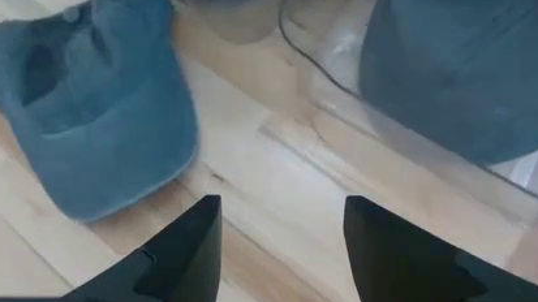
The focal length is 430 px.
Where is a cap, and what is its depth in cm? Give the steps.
Position in the image: (86, 96)
Edges: (15, 136), (177, 62)
Size in the image = sqrt((177 - 15)^2 + (136 - 62)^2) = 178 px
Real size ≈ 15.0 cm
Distance from the camera = focal length * real size / size in the image = 430 * 15.0 / 178 = 36.2 cm
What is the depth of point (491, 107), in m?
0.260
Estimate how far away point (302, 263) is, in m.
0.339
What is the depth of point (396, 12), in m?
0.249
